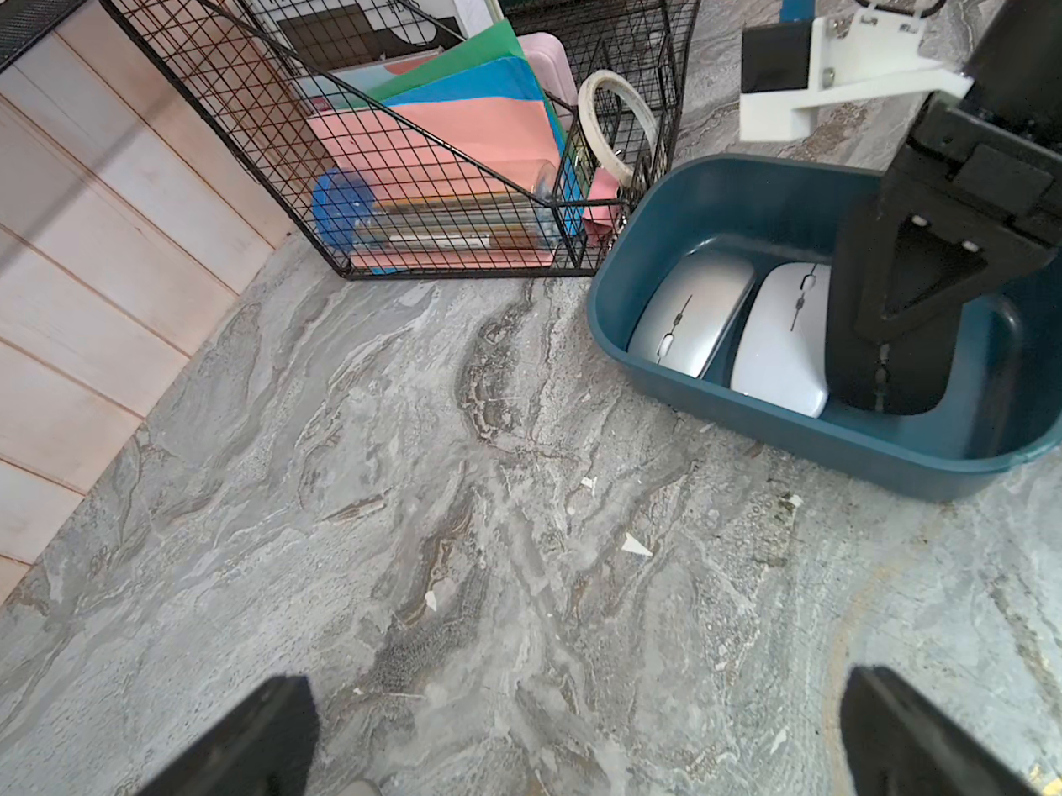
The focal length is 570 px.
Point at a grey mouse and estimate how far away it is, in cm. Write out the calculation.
Location: (701, 293)
Endpoints: (657, 290), (727, 328)
Apparent span = √((727 - 657)² + (328 - 290)²) = 80 px
Physical span ≈ 5.4 cm
Distance = focal length × physical span / apparent span = 570 × 5.4 / 80 = 38.5 cm
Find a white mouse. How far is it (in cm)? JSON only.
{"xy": [779, 371], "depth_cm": 32.9}
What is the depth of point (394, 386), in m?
0.45
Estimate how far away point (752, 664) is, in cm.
28.2
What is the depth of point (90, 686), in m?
0.39
